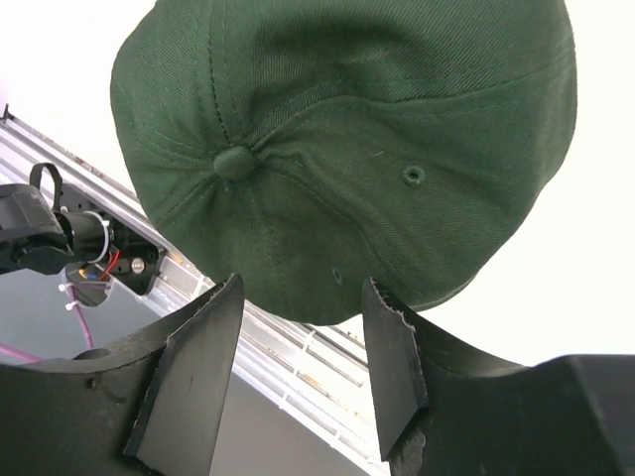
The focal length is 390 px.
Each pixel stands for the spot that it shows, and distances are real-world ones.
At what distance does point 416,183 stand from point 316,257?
0.057 m

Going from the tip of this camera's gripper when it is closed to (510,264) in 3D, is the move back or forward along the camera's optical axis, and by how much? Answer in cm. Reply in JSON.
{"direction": "forward", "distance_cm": 17.9}

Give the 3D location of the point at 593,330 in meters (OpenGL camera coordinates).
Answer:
(0.221, -0.069, -0.307)

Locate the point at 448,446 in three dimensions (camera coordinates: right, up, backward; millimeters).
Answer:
(21, -32, -60)

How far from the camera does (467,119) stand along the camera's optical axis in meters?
0.108

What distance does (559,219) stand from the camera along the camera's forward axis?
1.030 ft

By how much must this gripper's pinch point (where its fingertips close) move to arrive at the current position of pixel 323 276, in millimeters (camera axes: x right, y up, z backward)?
(9, 3, -19)

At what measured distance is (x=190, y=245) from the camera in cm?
16.9

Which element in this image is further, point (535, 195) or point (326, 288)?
point (326, 288)

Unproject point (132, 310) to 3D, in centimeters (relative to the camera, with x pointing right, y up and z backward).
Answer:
(-23.8, -8.6, -49.7)

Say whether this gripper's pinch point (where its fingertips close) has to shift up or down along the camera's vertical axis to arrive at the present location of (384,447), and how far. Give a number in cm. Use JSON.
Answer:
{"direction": "down", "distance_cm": 3.8}

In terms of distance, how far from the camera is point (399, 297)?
154 millimetres

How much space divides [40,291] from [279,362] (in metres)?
0.395

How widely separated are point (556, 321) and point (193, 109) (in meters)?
0.323

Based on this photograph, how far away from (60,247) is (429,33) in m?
0.440

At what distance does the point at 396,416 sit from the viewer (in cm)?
8.8

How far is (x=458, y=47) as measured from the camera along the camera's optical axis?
0.319 ft

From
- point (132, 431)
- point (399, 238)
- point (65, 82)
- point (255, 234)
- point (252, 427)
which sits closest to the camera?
point (132, 431)

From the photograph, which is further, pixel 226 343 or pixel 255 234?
pixel 255 234

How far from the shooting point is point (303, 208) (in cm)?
15.0

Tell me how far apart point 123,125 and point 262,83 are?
0.060 meters

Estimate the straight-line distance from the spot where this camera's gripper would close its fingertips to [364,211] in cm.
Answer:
3.8

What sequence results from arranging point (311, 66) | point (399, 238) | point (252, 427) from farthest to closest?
point (252, 427) → point (399, 238) → point (311, 66)

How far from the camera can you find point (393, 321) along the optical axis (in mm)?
99

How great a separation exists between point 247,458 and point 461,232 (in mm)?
415

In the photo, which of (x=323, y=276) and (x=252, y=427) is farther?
(x=252, y=427)

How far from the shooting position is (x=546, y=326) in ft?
1.049
